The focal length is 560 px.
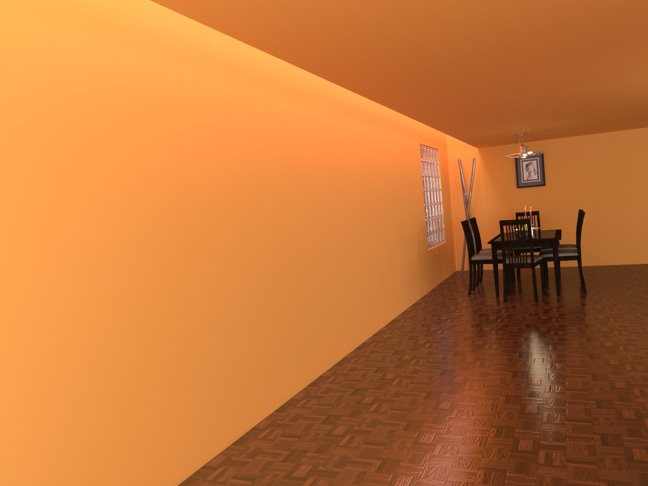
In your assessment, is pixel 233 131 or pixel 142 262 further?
pixel 233 131

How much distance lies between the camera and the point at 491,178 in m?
7.81

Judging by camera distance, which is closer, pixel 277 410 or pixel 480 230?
pixel 277 410

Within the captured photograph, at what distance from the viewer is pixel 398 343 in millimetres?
4223

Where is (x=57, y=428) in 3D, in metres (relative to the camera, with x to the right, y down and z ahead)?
(-0.84, 0.58, 1.76)

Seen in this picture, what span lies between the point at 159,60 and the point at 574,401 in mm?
2505

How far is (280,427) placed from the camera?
279cm

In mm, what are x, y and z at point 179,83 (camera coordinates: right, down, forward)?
(-627, -693, 2434)

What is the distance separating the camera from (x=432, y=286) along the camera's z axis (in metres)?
6.66

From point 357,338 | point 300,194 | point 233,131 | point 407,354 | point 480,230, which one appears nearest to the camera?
point 233,131

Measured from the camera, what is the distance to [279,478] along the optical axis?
2250 mm

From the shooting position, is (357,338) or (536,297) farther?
(536,297)

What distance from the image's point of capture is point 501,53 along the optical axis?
8.68 ft

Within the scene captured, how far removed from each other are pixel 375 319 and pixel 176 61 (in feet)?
9.38

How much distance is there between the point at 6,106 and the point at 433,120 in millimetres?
3603

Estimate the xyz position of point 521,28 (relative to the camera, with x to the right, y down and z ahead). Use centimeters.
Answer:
(80, -87, 227)

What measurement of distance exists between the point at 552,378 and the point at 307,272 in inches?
60.7

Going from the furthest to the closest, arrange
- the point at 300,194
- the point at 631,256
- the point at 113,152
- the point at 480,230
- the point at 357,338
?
the point at 480,230 → the point at 631,256 → the point at 357,338 → the point at 300,194 → the point at 113,152

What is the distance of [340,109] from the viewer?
13.8 feet

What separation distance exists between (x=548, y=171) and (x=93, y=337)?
6880mm

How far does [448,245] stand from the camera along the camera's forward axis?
7.69m

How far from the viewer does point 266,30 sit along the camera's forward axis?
2007 mm

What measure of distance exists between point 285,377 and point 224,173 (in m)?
1.21
